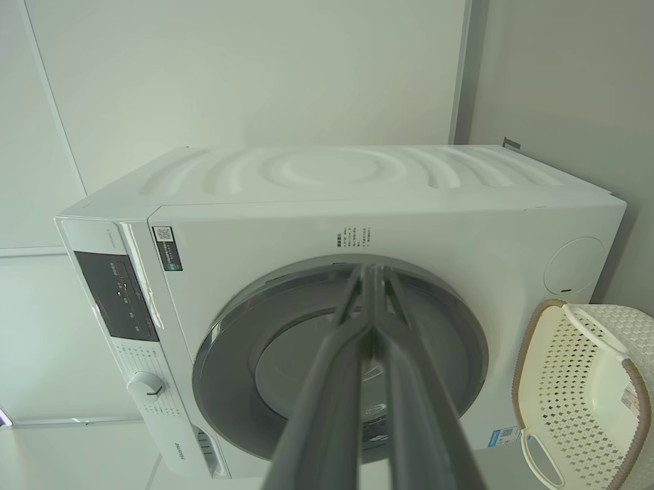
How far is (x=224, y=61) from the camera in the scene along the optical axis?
867 millimetres

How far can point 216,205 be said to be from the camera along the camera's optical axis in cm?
45.4

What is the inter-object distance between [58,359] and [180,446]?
2.966 feet

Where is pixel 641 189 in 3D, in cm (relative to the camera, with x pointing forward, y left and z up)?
(46.0, -48.0, 8.5)

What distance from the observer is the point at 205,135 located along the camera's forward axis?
94.3 cm

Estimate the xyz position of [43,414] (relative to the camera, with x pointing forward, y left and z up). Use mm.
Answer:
(1290, 1044, -627)

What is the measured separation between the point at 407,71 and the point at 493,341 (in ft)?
2.413

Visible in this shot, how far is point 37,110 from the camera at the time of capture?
2.872 ft

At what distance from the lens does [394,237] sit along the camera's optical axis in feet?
1.496

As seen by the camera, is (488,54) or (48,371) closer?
(488,54)

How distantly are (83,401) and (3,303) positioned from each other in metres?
0.444

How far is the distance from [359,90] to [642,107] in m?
0.644

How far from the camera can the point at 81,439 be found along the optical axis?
123.8 cm

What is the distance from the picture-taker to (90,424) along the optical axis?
1.283 m

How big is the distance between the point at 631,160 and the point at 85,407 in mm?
1752

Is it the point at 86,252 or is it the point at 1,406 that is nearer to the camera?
the point at 86,252

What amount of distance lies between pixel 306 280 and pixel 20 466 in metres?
1.426

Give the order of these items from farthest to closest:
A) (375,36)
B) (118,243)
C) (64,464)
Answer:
(64,464)
(375,36)
(118,243)

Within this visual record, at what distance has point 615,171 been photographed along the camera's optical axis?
0.508 metres

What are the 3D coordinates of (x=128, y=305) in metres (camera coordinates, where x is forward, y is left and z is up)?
(0.456, 0.255, -0.079)

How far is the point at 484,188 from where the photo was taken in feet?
1.661

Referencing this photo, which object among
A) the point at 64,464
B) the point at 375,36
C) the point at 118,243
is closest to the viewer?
the point at 118,243

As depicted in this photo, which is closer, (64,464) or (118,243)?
(118,243)
